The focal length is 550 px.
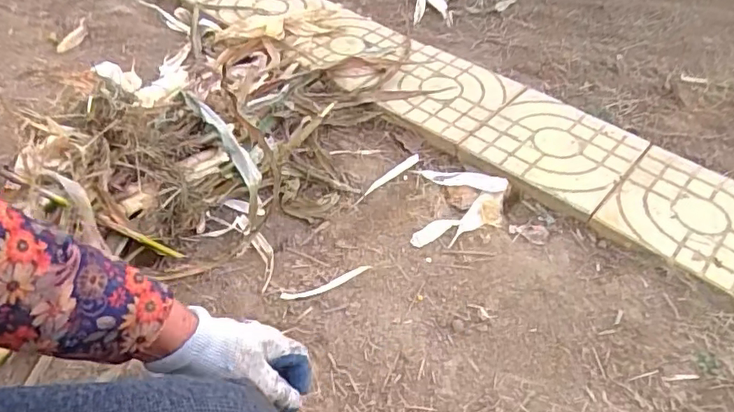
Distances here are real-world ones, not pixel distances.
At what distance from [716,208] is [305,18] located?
3.492ft

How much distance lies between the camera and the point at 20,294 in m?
0.331

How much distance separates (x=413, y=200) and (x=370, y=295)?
9.75 inches

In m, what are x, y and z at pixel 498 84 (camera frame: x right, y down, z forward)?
(0.311, -0.286, 1.288)

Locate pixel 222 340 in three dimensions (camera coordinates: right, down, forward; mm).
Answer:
(-109, 102, 412)

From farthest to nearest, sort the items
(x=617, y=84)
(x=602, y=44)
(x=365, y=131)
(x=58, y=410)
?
1. (x=602, y=44)
2. (x=617, y=84)
3. (x=365, y=131)
4. (x=58, y=410)

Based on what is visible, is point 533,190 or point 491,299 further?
point 533,190

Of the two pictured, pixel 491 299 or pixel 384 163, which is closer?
pixel 491 299

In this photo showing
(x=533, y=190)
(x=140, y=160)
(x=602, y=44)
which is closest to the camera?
(x=140, y=160)

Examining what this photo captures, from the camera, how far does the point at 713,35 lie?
1.489 metres

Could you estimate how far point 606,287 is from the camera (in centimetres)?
91.9

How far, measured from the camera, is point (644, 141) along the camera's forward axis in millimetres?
1158

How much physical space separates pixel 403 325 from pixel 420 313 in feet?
0.132

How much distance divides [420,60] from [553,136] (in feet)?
1.272

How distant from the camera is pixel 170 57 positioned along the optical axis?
1.338 m

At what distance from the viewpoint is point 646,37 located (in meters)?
1.516

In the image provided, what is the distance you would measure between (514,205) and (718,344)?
39.6cm

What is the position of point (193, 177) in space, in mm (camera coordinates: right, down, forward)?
(-283, -47, 892)

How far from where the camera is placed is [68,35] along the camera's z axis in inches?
56.74

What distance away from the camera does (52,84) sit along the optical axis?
121.7cm

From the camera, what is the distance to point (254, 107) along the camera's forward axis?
1242 mm

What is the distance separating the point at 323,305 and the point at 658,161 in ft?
2.427

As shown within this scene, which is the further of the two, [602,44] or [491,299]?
[602,44]
